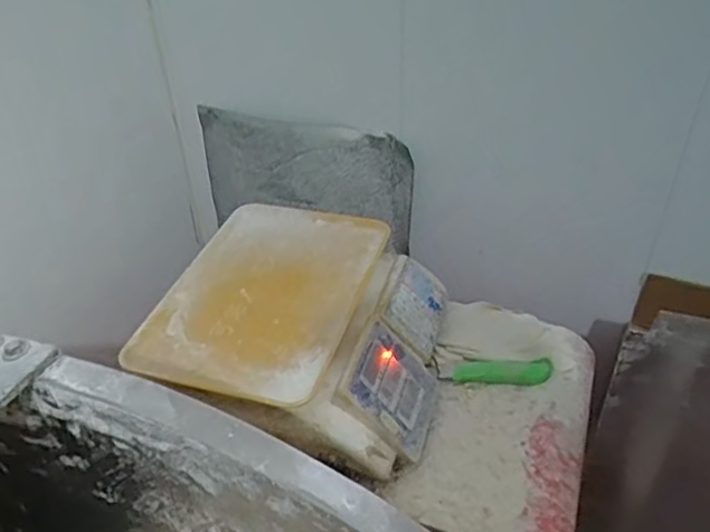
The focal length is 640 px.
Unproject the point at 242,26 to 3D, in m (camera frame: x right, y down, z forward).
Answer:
(-0.202, -0.429, 1.153)

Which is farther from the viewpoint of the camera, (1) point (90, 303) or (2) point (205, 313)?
(1) point (90, 303)

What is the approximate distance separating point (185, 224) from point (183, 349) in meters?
0.552

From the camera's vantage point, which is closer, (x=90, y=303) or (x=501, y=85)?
(x=501, y=85)

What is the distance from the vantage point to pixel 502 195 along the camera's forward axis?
3.635 ft

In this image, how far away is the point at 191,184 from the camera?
1.212 m

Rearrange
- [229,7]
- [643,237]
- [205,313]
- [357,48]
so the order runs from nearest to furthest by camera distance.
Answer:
[205,313] → [643,237] → [357,48] → [229,7]

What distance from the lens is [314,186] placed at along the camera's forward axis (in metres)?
1.085

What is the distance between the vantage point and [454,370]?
837mm

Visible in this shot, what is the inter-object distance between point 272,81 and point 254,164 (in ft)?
0.590

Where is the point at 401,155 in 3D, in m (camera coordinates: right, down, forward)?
(0.074, -0.173, 1.012)

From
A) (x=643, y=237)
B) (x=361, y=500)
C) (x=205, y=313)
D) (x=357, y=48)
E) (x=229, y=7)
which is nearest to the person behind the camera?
(x=361, y=500)

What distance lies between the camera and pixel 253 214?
0.934 meters

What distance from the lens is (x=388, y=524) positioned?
1.459 feet

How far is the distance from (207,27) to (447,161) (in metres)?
0.506

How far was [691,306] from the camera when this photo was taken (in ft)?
3.484

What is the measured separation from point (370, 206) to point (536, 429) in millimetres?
465

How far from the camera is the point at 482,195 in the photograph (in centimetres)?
116.1

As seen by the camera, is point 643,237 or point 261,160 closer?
point 643,237

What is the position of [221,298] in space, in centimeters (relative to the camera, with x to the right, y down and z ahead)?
(-16.5, 4.1, 79.8)

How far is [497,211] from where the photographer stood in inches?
45.24

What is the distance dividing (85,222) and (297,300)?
579 mm

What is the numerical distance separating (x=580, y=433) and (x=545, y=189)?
378 millimetres
